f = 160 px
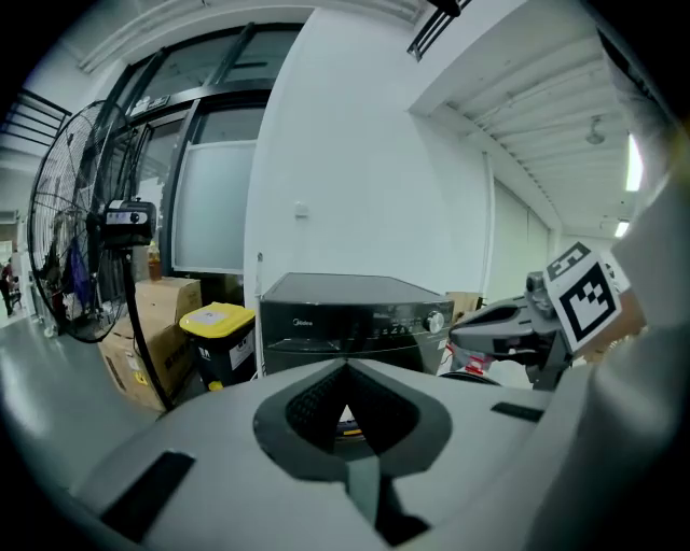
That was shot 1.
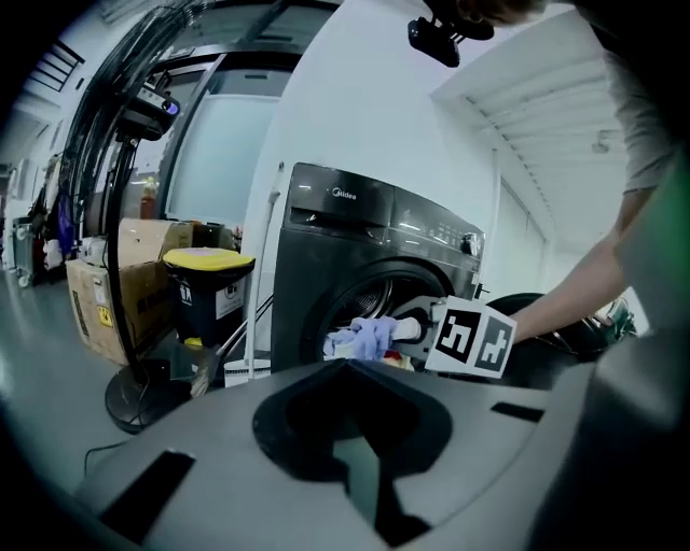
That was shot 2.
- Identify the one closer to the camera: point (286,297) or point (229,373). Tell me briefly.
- It looks like point (286,297) is nearer.
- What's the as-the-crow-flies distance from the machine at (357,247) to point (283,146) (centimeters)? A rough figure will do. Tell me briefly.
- Around 102 cm, point to point.
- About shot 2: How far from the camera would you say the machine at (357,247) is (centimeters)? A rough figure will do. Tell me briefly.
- Approximately 32 cm.
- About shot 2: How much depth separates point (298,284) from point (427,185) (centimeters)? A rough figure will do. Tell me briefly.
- It's 82 cm deeper.
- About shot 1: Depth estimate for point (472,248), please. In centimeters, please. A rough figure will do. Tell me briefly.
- 140 cm from the camera.
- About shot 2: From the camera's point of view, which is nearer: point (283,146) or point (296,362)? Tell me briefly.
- Going with point (296,362).
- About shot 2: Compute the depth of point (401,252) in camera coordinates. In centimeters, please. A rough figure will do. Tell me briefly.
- That's 34 cm.
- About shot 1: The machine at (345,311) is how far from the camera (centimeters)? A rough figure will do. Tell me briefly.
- Roughly 39 cm from the viewpoint.
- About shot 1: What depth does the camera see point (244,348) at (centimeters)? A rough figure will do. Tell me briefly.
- Maybe 90 cm.
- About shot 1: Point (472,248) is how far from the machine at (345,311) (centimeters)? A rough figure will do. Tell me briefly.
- Straight line: 170 cm.
